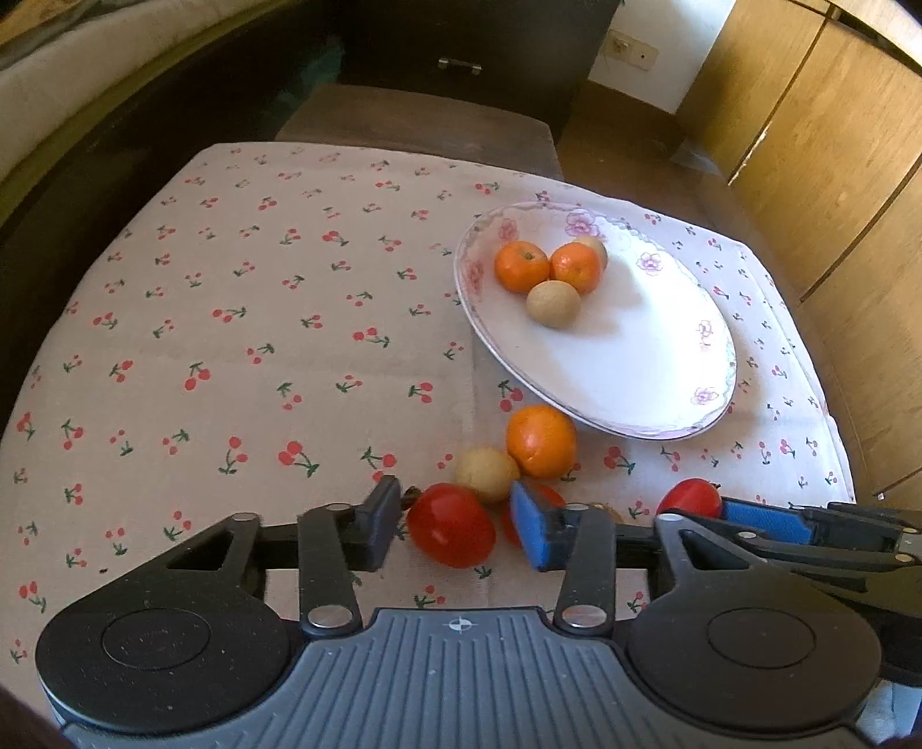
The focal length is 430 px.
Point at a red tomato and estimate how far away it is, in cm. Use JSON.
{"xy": [449, 526], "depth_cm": 15.6}
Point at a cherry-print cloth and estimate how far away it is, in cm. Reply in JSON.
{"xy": [270, 344], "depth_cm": 20.5}
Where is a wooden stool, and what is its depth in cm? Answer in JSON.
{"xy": [337, 115], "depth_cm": 35.7}
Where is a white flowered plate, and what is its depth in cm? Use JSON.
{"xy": [645, 365], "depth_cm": 25.0}
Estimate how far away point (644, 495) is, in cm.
20.8
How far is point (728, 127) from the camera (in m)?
0.841
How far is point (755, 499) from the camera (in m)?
0.222
